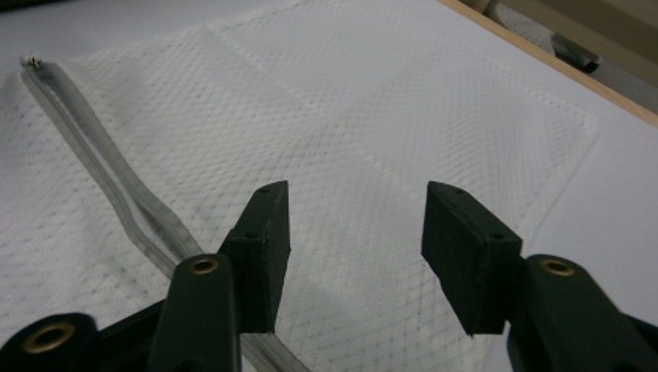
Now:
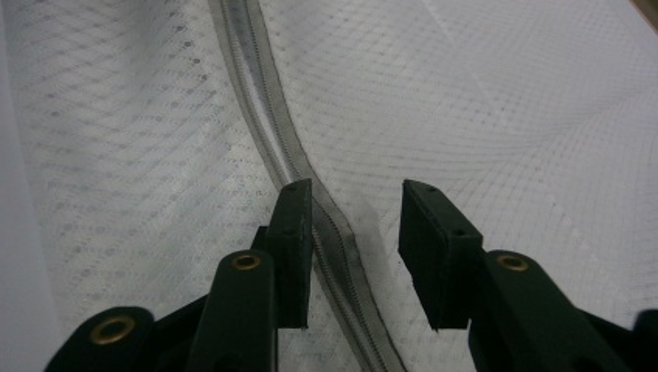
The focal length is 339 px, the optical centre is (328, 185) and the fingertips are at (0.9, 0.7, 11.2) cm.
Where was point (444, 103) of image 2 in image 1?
[258, 113]
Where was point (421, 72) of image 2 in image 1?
[234, 98]
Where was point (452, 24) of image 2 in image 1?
[259, 56]
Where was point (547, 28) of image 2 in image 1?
[347, 33]
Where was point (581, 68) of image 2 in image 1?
[381, 52]
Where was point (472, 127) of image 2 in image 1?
[286, 123]
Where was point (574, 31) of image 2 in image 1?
[373, 28]
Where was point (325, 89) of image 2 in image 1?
[154, 136]
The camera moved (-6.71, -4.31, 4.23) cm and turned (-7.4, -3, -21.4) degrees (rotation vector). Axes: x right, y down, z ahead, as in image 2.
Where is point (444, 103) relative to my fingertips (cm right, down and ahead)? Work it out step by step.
Match in image 1: (258, 113)
Lens distortion: small
Without the rotation = (258, 113) rotated by (7.4, 3, 21.4) degrees = (314, 49)
Parallax in x = 314 - 444 = -130 px
Pixels from centre = 314 - 328 = -14 px
Depth = (focal length · move right - pixels from centre · move ahead) / parallax = (339 · (-6.71) - (-14) · 4.23) / (-130) = (-2274.69 - (-59.22)) / (-130) = -2215.47 / (-130) = 17.0 cm
Right of the camera = (x - centre x) · depth / focal length = (444 - 328) · 17.0 / 339 = 5.8 cm
Down from the camera = (y - centre y) · depth / focal length = (103 - 185) · 17.0 / 339 = -4.1 cm
Offset = (right, down, depth) - fingertips = (5.8, -4.1, 17.0) - (0.9, 0.7, 11.2) = (4.9, -4.8, 5.8) cm
Is that point where the fingertips would close? no
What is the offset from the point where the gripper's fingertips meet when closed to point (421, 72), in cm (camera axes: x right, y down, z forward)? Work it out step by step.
Match in image 1: (234, 98)
Lens distortion: small
Without the rotation = (234, 98) rotated by (7.4, 3, 21.4) degrees = (296, 25)
Parallax in x = 296 - 421 = -125 px
Pixels from centre = 296 - 328 = -32 px
Depth = (focal length · move right - pixels from centre · move ahead) / parallax = (339 · (-6.71) - (-32) · 4.23) / (-125) = (-2274.69 - (-135.36)) / (-125) = -2139.33 / (-125) = 17.1 cm
Right of the camera = (x - centre x) · depth / focal length = (421 - 328) · 17.1 / 339 = 4.7 cm
Down from the camera = (y - centre y) · depth / focal length = (72 - 185) · 17.1 / 339 = -5.7 cm
Offset = (right, down, depth) - fingertips = (4.7, -5.7, 17.1) - (0.9, 0.7, 11.2) = (3.8, -6.4, 5.9) cm
Is that point where the fingertips would close? no
